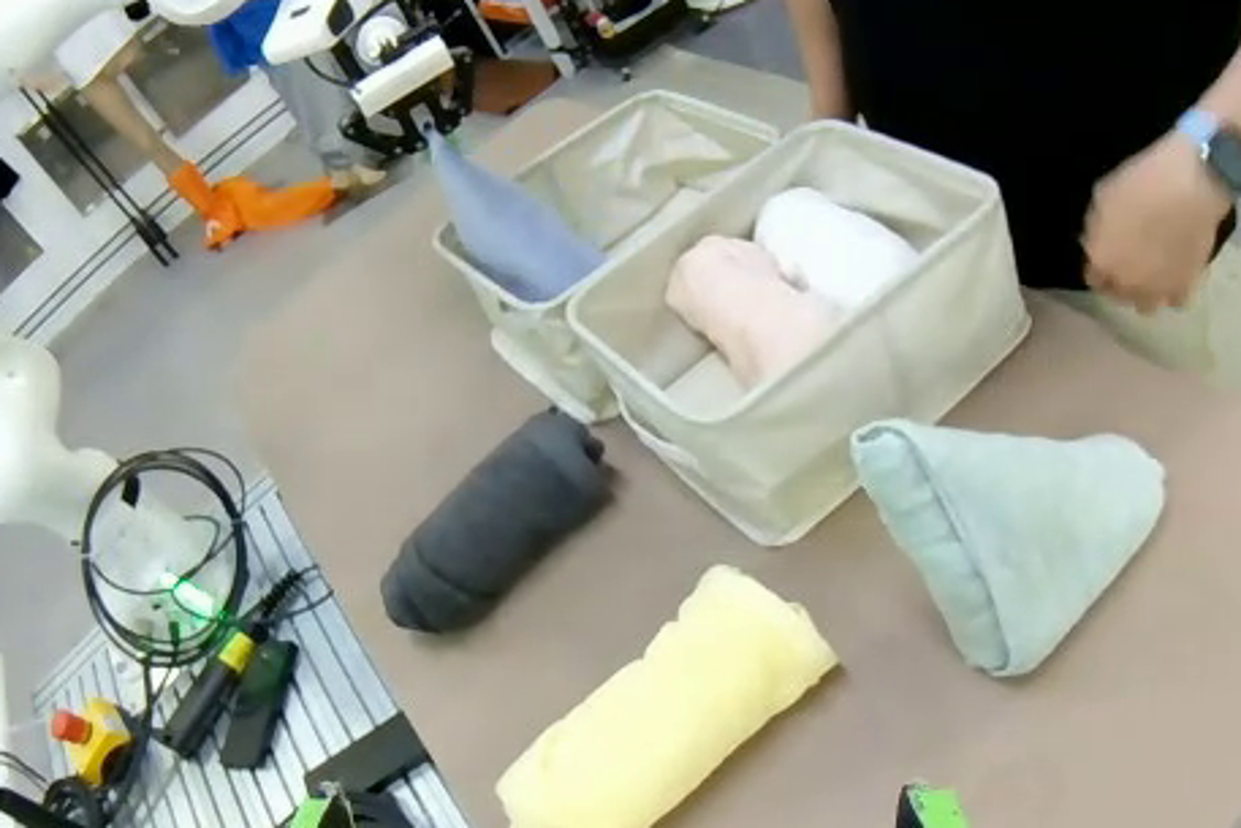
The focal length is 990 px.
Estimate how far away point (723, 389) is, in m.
0.81
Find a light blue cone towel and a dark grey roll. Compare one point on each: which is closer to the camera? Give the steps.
Light blue cone towel: at (506, 229), depth ≈ 83.7 cm
Dark grey roll: at (495, 522), depth ≈ 74.3 cm
Comparison: 74.3 < 83.7
Closer to the camera: dark grey roll
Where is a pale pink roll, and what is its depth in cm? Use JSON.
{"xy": [726, 297], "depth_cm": 74.9}
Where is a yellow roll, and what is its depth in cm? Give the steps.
Location: (663, 712)
Edges: (615, 674), (707, 778)
Span in the image = sqrt((707 - 615)^2 + (778 - 674)^2) = 139 px
Physical span ≈ 8.6 cm
Depth = focal length * physical span / span in the image = 990 * 8.6 / 139 = 61.3 cm
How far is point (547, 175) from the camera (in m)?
0.92
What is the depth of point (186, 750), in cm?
100.9
